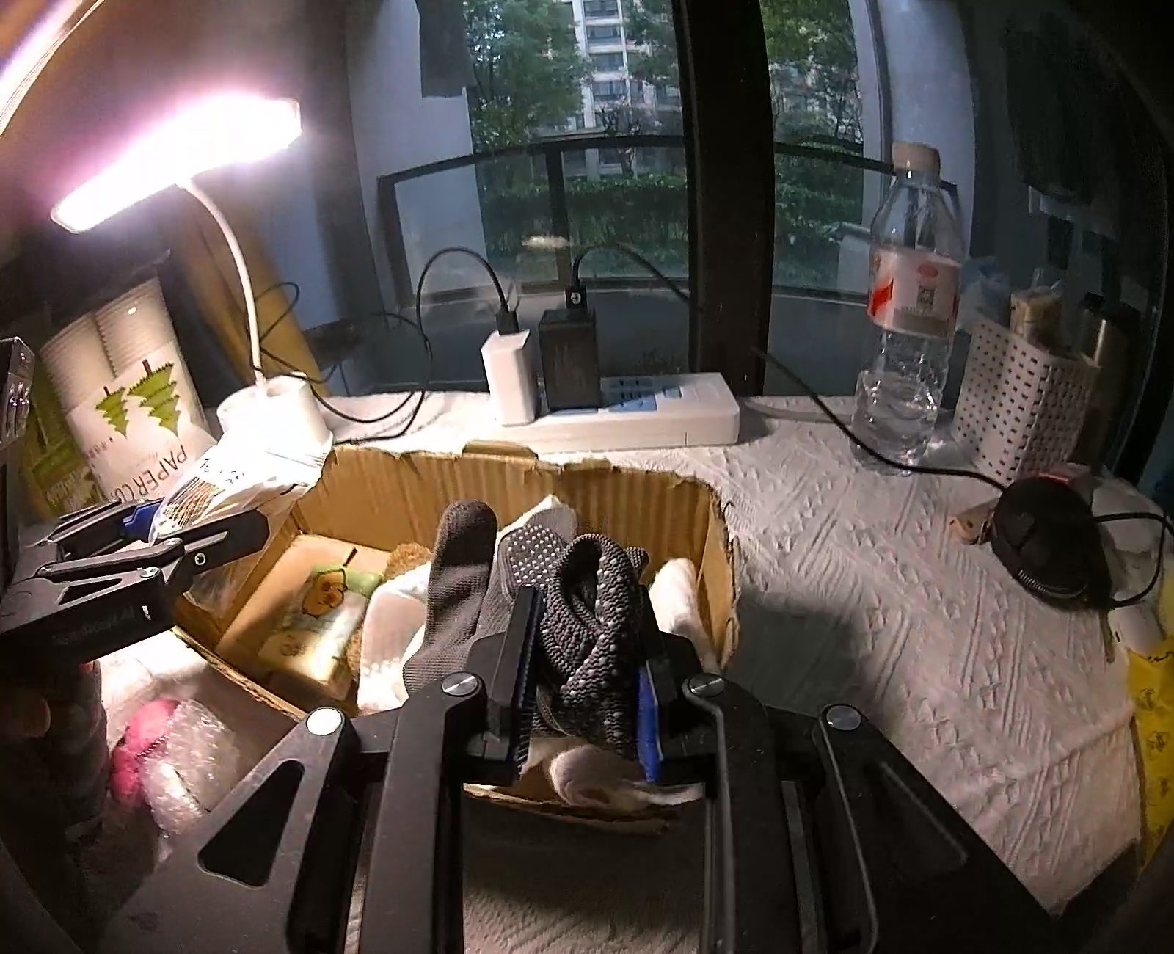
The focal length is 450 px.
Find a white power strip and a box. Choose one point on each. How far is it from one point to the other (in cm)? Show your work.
White power strip: at (666, 409), depth ≈ 31.3 cm
Box: at (373, 498), depth ≈ 22.5 cm
Gap in the image plane ≈ 18.2 cm
Depth gap = 31.3 − 22.5 = 8.8 cm
Total distance = √(gap in the image plane² + depth gap²) = √(18.2² + 8.8²) = 20.2 cm
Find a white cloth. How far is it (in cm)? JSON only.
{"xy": [907, 617], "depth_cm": 17.5}
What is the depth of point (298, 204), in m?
0.368
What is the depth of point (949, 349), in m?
0.206
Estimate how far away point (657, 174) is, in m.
0.362
